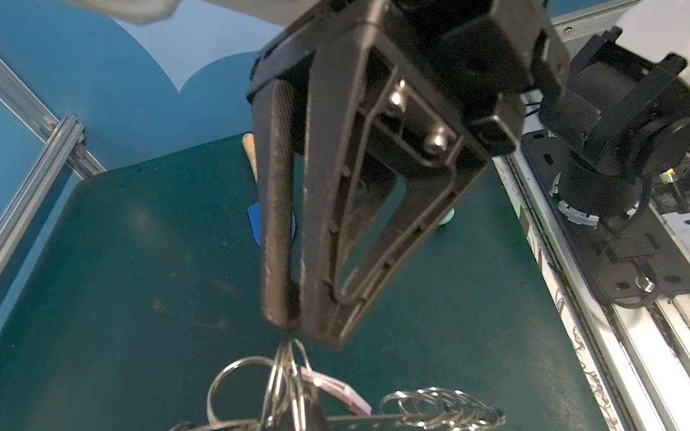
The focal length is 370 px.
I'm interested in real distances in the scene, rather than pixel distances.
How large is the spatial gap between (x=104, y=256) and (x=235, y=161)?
23.9 cm

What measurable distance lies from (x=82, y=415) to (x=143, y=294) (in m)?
0.139

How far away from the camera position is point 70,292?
480 millimetres

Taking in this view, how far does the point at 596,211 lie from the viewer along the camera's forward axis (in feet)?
1.194

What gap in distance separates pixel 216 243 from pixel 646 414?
44.2 centimetres

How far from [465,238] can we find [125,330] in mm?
414

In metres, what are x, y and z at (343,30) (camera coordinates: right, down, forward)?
(-0.001, -0.053, 0.115)

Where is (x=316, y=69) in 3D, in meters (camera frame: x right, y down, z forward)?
(-0.010, -0.044, 0.120)

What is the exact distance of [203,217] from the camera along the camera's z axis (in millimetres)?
511

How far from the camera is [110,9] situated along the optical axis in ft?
0.313

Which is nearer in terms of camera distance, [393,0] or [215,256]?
[393,0]

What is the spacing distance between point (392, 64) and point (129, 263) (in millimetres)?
508

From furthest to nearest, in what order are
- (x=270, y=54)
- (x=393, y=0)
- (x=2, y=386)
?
(x=2, y=386) → (x=270, y=54) → (x=393, y=0)

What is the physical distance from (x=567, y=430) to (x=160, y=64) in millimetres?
639

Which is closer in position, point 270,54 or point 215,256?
point 270,54

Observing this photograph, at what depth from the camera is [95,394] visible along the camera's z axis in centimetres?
38.4

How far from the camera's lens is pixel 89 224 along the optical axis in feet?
1.839

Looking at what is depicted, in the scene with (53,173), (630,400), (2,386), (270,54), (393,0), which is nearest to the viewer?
(393,0)

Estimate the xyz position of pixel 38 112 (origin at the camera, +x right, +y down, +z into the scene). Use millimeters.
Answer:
(-516, -162, 553)

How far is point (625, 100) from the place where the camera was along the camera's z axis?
285 millimetres

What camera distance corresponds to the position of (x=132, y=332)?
0.422 metres

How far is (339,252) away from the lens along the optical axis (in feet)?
0.364

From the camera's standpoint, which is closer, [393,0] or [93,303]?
[393,0]
